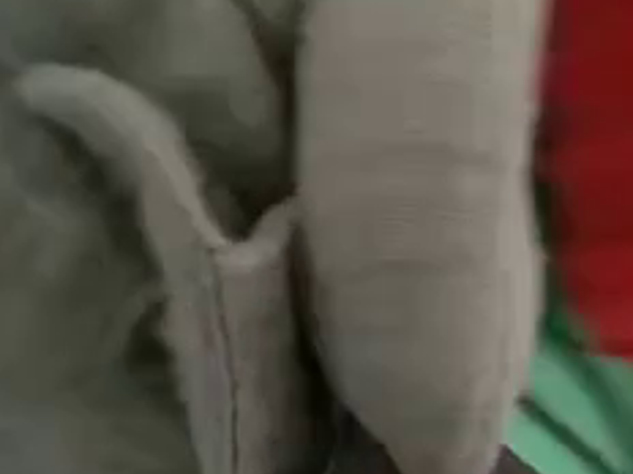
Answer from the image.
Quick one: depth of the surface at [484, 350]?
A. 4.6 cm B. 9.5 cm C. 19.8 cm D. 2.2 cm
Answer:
B.
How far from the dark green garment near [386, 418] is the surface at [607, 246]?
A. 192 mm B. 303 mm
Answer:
A.
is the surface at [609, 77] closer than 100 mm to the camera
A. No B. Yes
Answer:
A.
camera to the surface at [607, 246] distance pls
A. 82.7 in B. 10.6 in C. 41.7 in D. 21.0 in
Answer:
B.
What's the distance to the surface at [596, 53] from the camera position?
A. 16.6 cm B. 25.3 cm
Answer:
B.
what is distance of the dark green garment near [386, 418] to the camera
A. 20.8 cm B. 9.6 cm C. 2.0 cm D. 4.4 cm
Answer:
B.
